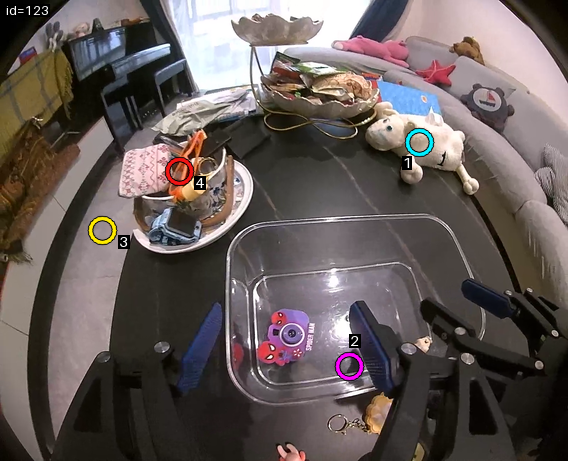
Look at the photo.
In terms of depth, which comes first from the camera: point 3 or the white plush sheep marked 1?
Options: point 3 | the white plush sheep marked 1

the white plush sheep marked 1

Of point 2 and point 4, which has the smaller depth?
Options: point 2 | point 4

point 2

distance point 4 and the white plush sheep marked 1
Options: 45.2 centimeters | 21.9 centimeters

45.2 centimeters

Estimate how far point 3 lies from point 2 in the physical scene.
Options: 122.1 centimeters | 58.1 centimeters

122.1 centimeters

